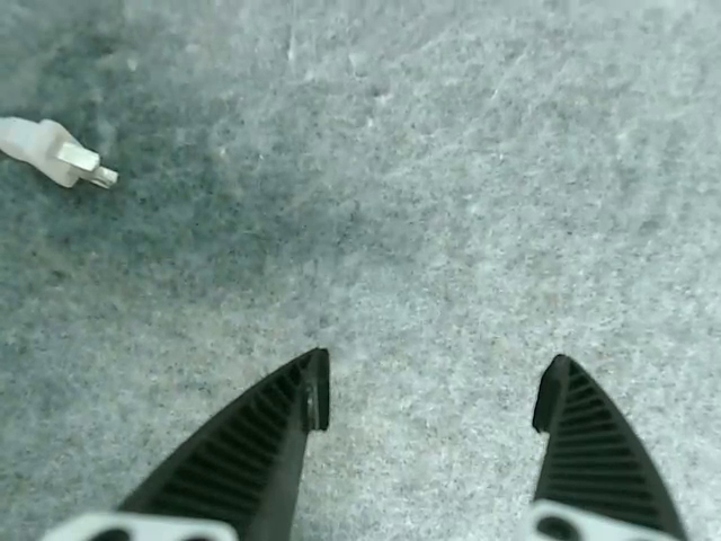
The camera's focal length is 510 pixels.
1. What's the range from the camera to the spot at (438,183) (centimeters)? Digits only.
17.3
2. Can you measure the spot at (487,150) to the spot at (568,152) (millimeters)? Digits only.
28
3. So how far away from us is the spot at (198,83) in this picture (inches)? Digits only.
6.7
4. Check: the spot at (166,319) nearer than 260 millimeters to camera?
yes
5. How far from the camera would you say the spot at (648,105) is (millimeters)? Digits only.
172
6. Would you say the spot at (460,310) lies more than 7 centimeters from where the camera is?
yes
